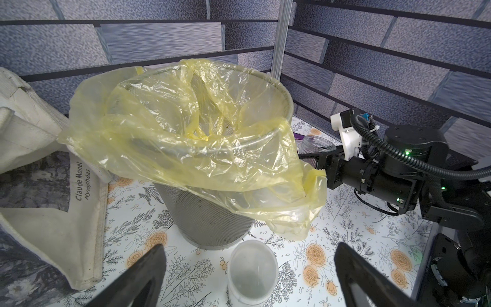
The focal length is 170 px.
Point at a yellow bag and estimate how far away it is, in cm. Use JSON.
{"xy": [188, 126], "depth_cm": 29.0}
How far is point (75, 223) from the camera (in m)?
0.300
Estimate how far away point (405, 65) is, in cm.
49.8
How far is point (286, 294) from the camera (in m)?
0.304
